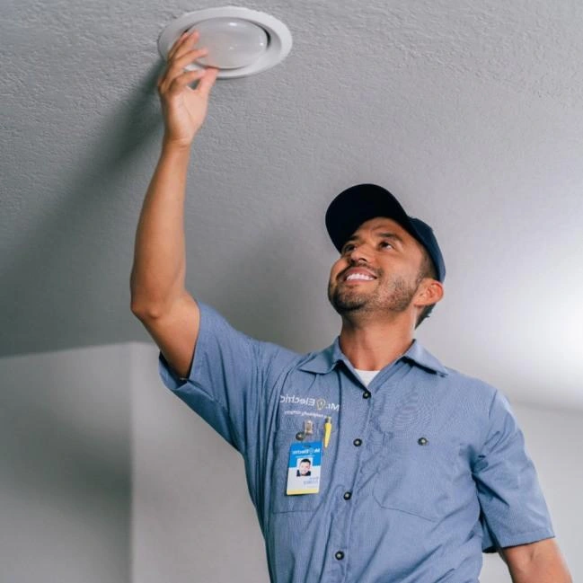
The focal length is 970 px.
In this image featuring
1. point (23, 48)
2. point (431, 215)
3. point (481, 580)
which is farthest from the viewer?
point (481, 580)

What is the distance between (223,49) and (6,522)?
2400 millimetres

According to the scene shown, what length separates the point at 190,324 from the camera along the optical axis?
81.0 inches

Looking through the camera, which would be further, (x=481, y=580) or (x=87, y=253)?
(x=481, y=580)

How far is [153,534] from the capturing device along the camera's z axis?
3523 mm

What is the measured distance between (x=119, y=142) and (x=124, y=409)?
165 cm

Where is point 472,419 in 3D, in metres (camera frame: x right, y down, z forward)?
(0.39, 0.28, 2.10)

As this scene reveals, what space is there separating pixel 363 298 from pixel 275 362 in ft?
0.81

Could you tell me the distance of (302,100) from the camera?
6.64 feet

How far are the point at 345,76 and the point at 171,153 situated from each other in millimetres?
382

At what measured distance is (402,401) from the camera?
2107mm

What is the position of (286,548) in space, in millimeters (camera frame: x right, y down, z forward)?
(-11, 521, 1962)

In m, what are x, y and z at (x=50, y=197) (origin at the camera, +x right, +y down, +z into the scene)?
(-0.61, -0.24, 2.43)

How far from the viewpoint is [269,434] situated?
210cm

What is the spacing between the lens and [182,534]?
3.61 meters

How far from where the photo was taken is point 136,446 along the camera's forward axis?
357 cm

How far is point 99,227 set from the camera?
2656mm

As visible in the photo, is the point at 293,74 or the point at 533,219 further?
the point at 533,219

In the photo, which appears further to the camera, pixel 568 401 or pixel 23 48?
pixel 568 401

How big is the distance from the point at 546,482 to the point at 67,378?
9.05 feet

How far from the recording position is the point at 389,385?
213 centimetres

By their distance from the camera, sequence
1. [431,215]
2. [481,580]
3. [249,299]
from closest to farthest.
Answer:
[431,215] → [249,299] → [481,580]

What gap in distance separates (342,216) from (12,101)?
83cm
